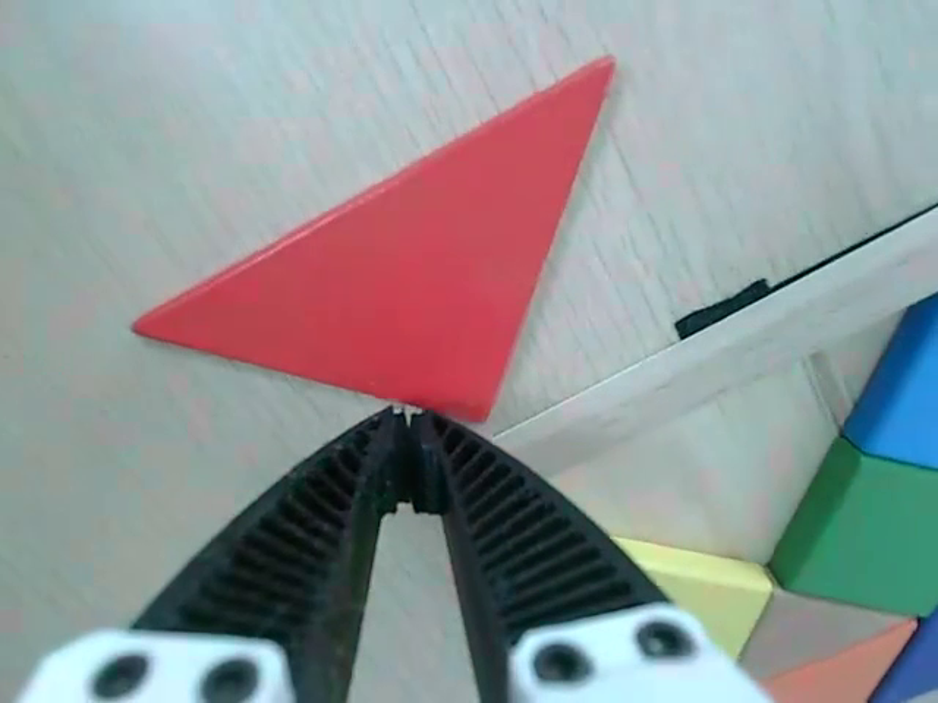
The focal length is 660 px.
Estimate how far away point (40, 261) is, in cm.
12.6
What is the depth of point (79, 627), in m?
0.158
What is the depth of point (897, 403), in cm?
12.9
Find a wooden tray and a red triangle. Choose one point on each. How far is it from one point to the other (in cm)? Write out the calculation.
Wooden tray: at (733, 352), depth ~ 13.2 cm
Red triangle: at (396, 286), depth ~ 12.8 cm
Offset across the image ~ 6.7 cm
Depth offset = 13.2 - 12.8 = 0.4 cm
Total distance = sqrt(offset across the image**2 + depth offset**2) = sqrt(6.7**2 + 0.4**2) = 6.7 cm
